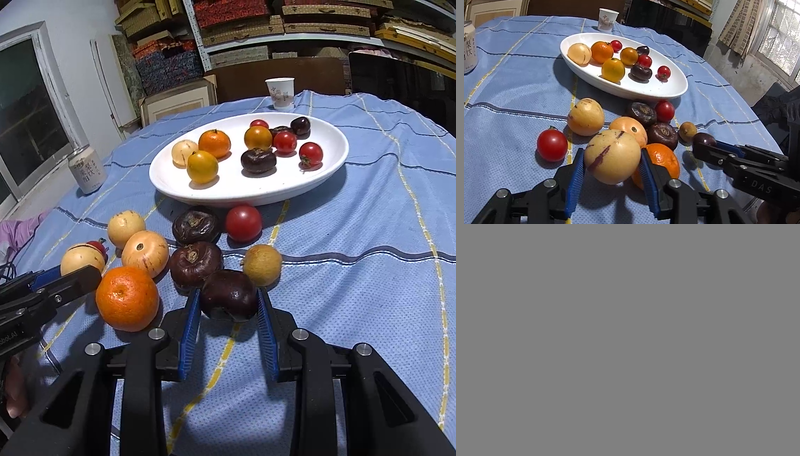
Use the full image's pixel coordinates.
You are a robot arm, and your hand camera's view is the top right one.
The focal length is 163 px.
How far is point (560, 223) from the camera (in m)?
0.102
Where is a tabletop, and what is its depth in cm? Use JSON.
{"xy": [482, 124], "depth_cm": 14.6}
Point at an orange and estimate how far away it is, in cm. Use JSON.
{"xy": [663, 159], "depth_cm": 13.4}
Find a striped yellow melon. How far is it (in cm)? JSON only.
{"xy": [612, 157], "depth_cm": 9.9}
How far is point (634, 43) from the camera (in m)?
0.396
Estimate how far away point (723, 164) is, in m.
0.128
